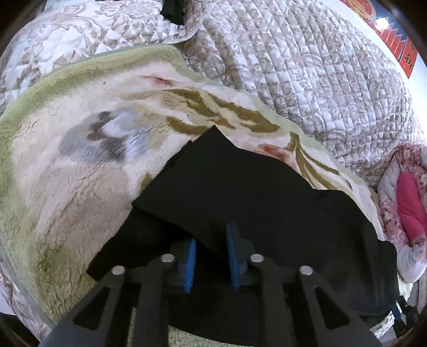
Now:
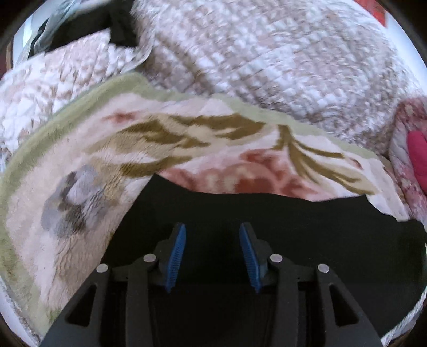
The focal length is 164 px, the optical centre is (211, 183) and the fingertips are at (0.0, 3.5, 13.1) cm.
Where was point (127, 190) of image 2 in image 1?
[168, 140]
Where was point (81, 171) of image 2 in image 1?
[119, 111]
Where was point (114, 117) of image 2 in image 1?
[153, 78]
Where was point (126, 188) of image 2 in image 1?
[168, 137]
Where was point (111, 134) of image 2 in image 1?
[155, 90]
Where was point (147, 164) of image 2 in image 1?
[187, 125]
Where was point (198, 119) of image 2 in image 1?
[229, 105]
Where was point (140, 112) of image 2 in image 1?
[177, 82]
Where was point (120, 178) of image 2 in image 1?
[166, 126]
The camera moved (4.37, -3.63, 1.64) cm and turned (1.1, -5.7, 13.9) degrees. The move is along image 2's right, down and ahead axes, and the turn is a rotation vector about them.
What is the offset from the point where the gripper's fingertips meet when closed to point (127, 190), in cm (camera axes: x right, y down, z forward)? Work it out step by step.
Same point in image 1: (168, 140)
Lens distortion: too large to triangulate
Depth ≈ 13.9 cm
Right of the camera ≈ -7.8 cm
Down from the camera ≈ 0.7 cm
Offset = (right, down, depth) − fingertips = (-7.8, 0.7, 13.9) − (0.0, 3.5, 13.1) = (-7.8, -2.8, 0.8) cm
Would closing now pinch that exact spot? no
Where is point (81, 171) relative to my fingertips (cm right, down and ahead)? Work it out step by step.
Same point in image 1: (119, 111)
Lens distortion: too large to triangulate
Depth ≈ 13.8 cm
Right of the camera ≈ -14.2 cm
Down from the camera ≈ -1.4 cm
Offset = (right, down, depth) − fingertips = (-14.2, -1.4, 13.8) − (0.0, 3.5, 13.1) = (-14.2, -4.9, 0.7) cm
Would closing now pinch that exact spot? no
